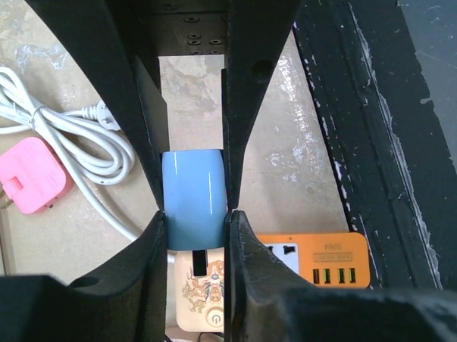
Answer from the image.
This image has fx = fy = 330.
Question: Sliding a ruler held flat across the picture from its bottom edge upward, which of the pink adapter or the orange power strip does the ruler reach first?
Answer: The orange power strip

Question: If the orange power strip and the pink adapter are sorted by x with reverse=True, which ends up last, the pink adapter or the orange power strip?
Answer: The pink adapter

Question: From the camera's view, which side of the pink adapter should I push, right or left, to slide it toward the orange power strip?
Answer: Left

